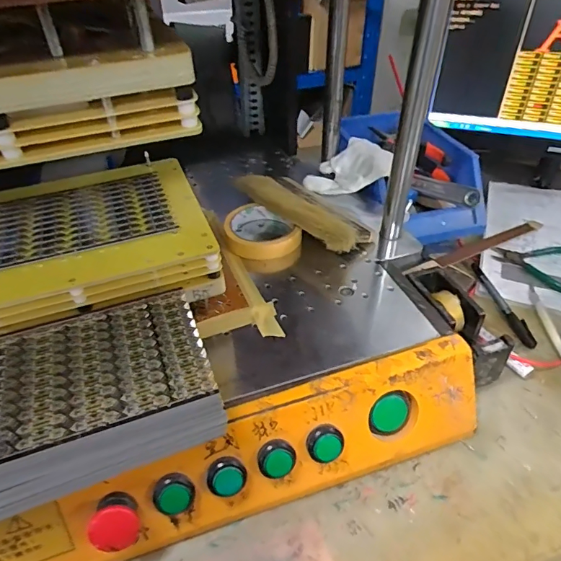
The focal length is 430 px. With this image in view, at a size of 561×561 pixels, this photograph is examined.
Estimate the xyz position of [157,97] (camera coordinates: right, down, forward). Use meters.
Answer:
(-0.081, -0.119, 0.284)

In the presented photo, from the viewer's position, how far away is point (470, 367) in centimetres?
39.8

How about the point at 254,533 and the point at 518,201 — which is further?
the point at 518,201

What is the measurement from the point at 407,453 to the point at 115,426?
0.26m

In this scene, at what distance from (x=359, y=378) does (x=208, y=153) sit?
53.1 cm

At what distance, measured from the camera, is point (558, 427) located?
16.78 inches

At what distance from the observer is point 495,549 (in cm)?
34.2

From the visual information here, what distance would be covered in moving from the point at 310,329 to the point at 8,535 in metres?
0.29

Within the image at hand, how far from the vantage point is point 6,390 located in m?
0.28

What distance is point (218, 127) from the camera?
0.77m

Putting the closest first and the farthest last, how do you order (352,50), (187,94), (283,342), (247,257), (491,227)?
(187,94) → (283,342) → (247,257) → (491,227) → (352,50)

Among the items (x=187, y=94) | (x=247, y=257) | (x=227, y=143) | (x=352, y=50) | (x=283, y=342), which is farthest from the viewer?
(x=352, y=50)

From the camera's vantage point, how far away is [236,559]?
1.107 feet

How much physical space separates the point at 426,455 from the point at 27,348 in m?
0.36

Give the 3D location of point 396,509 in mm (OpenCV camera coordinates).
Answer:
(100, 200, 367)

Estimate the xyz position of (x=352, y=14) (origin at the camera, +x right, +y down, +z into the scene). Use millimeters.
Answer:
(260, -977, 1645)

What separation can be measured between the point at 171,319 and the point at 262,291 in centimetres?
14.0

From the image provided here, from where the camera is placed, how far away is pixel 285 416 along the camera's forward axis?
350 mm

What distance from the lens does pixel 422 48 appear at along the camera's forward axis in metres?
0.40

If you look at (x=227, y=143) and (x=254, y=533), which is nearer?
(x=254, y=533)

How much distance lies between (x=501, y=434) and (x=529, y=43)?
559 millimetres

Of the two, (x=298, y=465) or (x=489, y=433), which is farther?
(x=489, y=433)

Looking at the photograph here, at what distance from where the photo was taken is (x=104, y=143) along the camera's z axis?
285 mm
